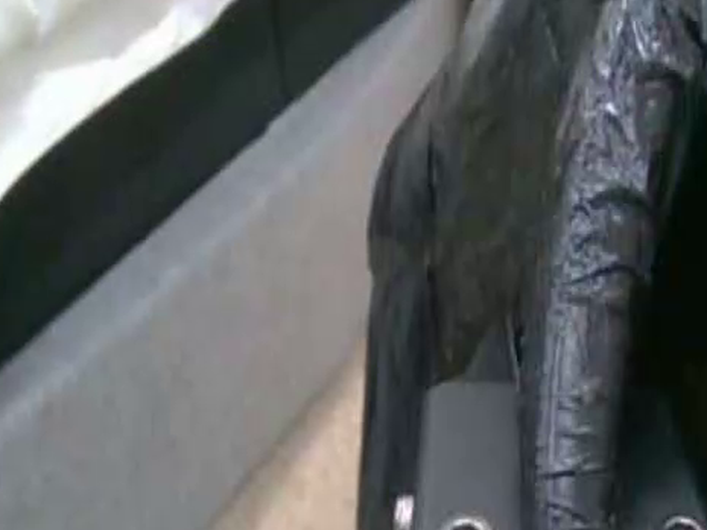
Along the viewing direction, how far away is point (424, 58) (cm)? 83.3 cm
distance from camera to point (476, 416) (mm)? 113 mm
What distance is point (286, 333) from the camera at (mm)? 610 mm
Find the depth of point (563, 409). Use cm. 9.1 cm
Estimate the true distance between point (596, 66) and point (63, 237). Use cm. 39.5 cm
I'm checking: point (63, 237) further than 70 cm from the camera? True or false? false
